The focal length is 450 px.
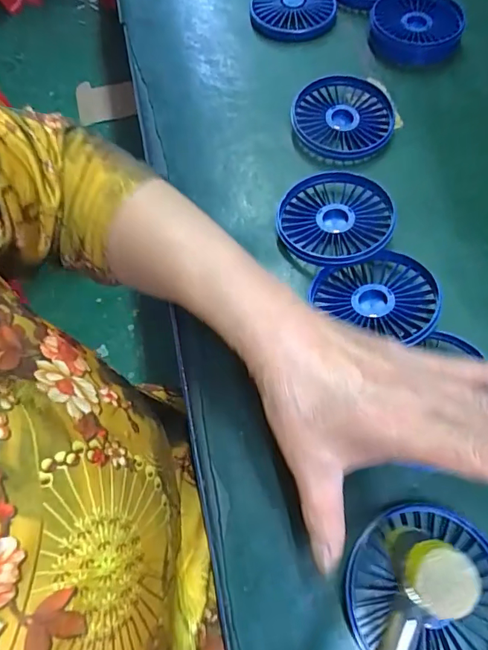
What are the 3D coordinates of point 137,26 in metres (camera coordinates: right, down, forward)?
(-0.108, -0.307, 0.462)

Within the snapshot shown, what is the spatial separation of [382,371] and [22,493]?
0.15 m

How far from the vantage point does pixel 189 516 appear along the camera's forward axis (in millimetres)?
285

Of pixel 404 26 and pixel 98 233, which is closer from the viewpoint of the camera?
pixel 98 233

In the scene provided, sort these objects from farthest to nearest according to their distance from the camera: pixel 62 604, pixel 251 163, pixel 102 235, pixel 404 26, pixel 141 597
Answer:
1. pixel 404 26
2. pixel 251 163
3. pixel 102 235
4. pixel 141 597
5. pixel 62 604

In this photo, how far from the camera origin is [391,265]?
32.5 centimetres

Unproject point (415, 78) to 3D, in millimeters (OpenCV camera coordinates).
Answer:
(165, -238, 415)

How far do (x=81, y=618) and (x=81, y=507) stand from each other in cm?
3.6

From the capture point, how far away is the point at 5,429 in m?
0.17

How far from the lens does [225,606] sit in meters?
0.26

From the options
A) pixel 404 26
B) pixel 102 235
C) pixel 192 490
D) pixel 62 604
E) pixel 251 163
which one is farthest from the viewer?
pixel 404 26

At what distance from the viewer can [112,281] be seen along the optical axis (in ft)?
0.99

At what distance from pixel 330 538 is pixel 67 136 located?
0.27 meters

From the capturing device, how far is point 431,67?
0.41 m

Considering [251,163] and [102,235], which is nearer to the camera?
[102,235]

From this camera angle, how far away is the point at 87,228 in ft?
0.89

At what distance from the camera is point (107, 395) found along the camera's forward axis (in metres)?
0.22

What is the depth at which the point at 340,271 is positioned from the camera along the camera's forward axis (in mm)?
326

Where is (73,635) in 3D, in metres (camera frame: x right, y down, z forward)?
(-0.057, 0.105, 0.162)

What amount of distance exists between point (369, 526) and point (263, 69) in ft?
1.33

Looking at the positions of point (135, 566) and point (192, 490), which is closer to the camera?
point (135, 566)

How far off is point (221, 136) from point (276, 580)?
1.119 ft

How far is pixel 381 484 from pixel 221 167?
0.895 ft
